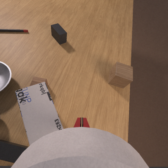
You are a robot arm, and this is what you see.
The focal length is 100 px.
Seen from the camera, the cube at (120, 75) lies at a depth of twenty-six centimetres.
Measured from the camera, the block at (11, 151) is seventeen centimetres away.
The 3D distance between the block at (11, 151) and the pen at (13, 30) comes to thirty-two centimetres.
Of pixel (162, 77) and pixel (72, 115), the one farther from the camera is pixel (162, 77).
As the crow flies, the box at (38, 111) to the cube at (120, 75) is twenty-one centimetres.
